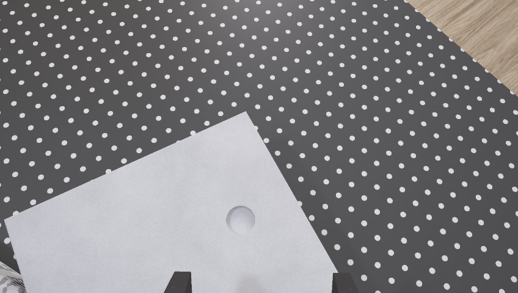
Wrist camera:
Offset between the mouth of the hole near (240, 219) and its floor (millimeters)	3
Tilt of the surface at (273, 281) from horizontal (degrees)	0
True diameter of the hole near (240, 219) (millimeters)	13
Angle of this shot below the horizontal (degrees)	67
